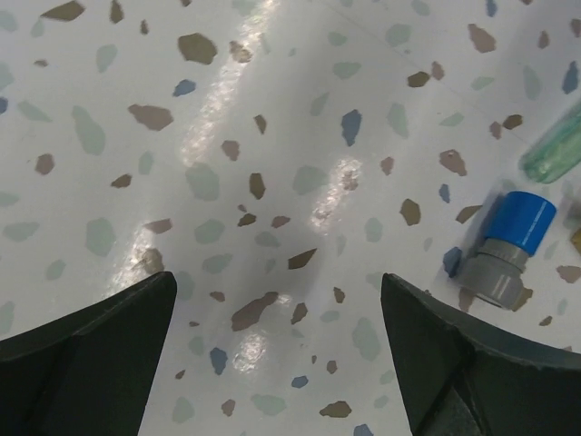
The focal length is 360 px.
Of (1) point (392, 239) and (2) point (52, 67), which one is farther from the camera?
(1) point (392, 239)

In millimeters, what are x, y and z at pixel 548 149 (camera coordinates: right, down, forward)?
(152, -43, 211)

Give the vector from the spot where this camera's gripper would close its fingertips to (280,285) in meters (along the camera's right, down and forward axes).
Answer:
(-0.001, 0.012, 0.049)

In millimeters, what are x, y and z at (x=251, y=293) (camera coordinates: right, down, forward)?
(-24, 40, 195)

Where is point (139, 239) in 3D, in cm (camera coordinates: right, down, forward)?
(-8.1, 0.9, 18.1)

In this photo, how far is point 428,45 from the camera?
7.79 inches

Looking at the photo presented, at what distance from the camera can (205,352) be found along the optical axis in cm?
19.4

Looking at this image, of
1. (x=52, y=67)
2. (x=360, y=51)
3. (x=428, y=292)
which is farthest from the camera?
(x=428, y=292)

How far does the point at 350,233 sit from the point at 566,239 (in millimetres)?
149

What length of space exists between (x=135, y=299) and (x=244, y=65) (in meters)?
0.128

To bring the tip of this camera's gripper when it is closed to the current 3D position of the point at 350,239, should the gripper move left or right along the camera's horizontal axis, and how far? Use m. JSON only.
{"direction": "right", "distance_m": 0.039}

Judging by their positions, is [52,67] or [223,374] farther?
[223,374]

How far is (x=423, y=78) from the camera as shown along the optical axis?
199mm

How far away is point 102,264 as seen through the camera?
17.9cm

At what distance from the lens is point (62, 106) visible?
0.549 feet

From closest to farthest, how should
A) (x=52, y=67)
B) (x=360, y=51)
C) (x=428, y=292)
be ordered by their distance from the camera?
(x=52, y=67) → (x=360, y=51) → (x=428, y=292)

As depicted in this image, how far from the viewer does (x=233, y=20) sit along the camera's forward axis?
17.7cm

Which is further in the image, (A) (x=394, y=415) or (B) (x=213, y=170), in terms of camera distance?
(A) (x=394, y=415)

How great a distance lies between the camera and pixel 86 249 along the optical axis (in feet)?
0.580

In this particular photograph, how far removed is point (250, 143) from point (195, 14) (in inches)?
2.65

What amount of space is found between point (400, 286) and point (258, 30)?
0.144 meters

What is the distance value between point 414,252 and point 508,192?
0.236 feet

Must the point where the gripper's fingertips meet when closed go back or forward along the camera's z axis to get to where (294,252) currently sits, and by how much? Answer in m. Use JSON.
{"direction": "forward", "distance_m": 0.049}

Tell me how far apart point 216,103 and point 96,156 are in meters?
0.065

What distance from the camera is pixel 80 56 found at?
16.6cm

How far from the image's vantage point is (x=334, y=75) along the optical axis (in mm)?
190

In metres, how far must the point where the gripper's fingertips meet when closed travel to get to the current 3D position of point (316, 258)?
0.055
